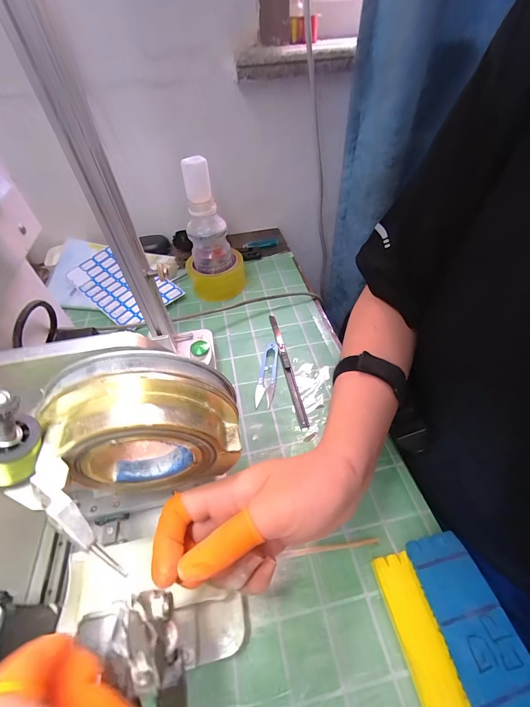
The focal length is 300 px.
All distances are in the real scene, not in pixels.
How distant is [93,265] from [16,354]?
455 millimetres

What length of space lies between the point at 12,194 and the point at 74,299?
30.0 cm

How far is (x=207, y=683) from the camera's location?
0.221 m

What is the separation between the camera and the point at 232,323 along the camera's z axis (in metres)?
0.475

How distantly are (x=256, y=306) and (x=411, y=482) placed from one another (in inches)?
12.80

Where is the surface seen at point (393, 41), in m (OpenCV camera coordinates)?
(0.182, -0.441, 0.418)

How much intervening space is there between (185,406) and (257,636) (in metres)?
0.209

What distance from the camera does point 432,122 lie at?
1.738ft

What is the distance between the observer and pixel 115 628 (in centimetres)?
15.0

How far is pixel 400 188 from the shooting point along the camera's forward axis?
0.538 metres

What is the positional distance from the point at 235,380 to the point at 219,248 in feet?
0.689

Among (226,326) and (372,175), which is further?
(372,175)

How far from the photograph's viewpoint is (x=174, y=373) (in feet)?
0.540

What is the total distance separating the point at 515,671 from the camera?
0.203 metres

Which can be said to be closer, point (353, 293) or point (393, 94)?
point (393, 94)

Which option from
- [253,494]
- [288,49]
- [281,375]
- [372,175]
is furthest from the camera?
[372,175]

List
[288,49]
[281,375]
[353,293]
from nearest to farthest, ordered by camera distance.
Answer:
[281,375]
[288,49]
[353,293]

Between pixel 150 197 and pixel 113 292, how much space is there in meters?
0.245

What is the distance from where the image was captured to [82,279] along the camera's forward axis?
0.530 m

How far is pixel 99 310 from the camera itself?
504mm

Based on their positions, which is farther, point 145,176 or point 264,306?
point 145,176

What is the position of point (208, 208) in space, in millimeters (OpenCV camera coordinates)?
(-80, -205, 419)

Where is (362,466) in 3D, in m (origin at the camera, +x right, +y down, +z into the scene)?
(0.071, 0.082, 0.215)
